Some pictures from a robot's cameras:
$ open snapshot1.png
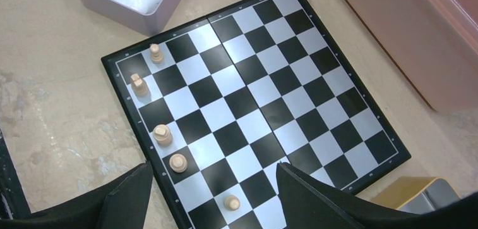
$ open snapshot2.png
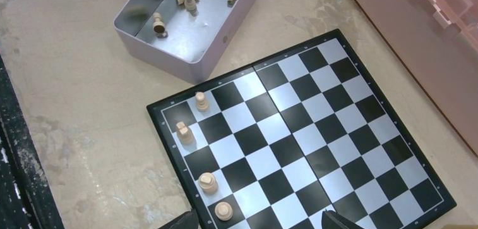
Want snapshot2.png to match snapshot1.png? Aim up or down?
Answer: down
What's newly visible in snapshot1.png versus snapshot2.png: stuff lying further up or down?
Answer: down
